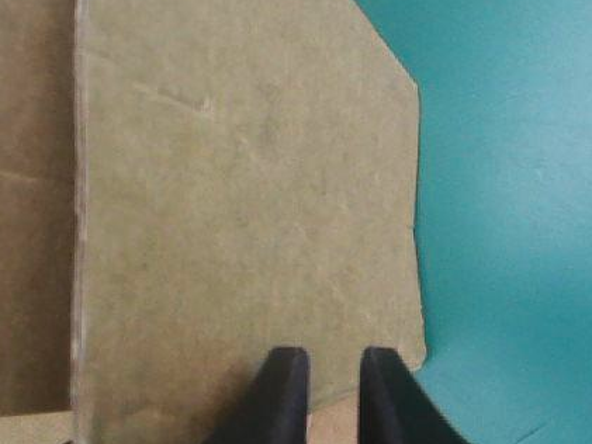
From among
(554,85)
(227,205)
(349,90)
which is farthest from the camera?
(554,85)

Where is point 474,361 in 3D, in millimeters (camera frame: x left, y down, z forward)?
(-63, 50, 245)

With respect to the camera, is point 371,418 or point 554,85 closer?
point 371,418

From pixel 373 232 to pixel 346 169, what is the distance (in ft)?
0.092

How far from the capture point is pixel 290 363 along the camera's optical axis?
11.0 centimetres

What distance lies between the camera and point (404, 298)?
8.96 inches

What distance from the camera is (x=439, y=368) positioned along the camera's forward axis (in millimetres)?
250

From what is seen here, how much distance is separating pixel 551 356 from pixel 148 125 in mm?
182

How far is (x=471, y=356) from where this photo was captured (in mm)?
245

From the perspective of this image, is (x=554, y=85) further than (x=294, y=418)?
Yes

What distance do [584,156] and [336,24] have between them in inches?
4.33

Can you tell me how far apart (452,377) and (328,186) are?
115 millimetres

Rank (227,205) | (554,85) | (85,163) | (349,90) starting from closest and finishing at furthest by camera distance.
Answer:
(85,163) → (227,205) → (349,90) → (554,85)

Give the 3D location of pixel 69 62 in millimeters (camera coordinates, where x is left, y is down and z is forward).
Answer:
(30, -21, 95)

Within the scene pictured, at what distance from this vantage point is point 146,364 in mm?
98

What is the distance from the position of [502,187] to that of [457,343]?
0.058 meters

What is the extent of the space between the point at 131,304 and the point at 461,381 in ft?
0.581

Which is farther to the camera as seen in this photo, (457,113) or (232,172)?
(457,113)

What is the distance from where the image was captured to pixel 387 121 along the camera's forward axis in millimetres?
215

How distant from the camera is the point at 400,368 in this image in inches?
4.27

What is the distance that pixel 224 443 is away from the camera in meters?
0.087

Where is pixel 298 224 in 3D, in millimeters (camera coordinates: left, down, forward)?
(-1, 0, 148)

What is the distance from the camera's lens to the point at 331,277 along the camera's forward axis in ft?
0.539
